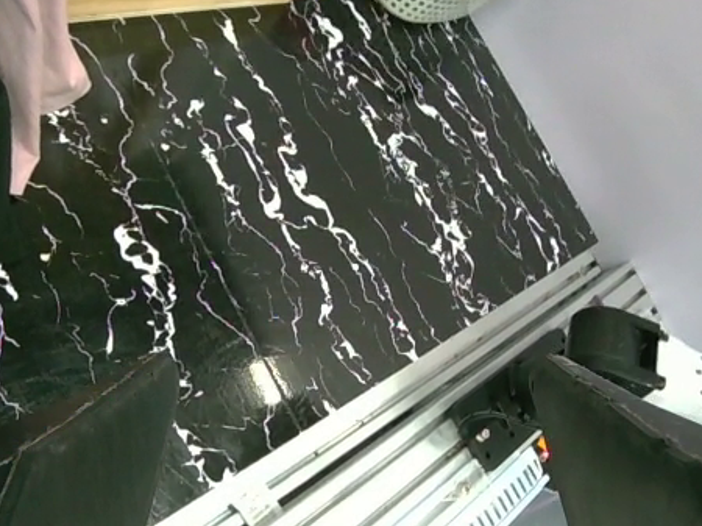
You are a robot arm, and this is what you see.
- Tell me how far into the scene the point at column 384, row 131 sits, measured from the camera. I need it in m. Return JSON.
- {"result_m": 0.65}
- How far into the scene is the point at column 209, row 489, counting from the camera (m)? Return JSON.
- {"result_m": 0.42}
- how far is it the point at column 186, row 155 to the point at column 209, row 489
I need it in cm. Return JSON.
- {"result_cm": 27}
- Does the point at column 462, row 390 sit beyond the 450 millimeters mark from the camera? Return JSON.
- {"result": true}
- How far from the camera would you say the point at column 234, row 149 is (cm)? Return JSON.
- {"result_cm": 54}
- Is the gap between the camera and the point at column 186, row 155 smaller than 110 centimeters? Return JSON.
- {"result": true}
